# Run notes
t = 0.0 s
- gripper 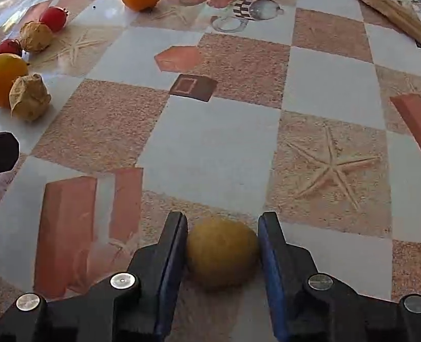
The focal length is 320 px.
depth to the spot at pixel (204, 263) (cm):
10.8
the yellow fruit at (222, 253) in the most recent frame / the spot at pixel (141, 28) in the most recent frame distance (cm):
18.6
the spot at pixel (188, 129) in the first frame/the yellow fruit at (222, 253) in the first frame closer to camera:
yellow fruit at (222, 253) in the first frame
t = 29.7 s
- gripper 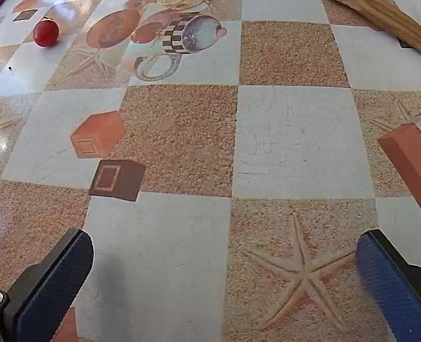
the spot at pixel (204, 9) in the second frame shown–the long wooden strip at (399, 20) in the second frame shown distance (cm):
14.0
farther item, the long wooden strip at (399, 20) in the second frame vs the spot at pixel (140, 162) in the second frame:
long wooden strip at (399, 20) in the second frame
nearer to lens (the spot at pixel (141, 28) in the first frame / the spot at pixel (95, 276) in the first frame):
spot at pixel (95, 276) in the first frame
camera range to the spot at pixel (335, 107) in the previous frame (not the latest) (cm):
16.8
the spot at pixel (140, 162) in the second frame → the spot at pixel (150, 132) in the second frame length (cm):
1.7
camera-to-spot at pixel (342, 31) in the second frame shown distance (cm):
18.1
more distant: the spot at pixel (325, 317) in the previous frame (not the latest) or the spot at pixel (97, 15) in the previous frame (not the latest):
spot at pixel (97, 15) in the previous frame (not the latest)
